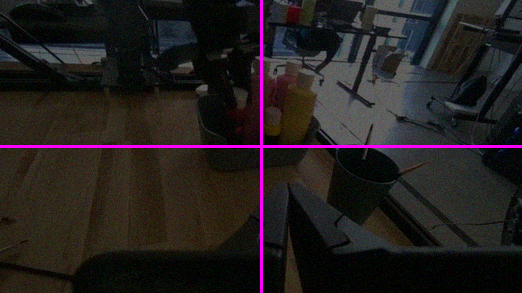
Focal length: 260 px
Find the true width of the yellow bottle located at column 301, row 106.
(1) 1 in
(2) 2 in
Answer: (2)
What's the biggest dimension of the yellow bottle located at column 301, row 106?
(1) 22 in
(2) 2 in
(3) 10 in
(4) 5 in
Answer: (4)
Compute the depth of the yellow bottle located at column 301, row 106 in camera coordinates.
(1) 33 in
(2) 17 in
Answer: (2)
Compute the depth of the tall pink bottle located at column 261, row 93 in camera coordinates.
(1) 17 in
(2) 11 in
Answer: (1)
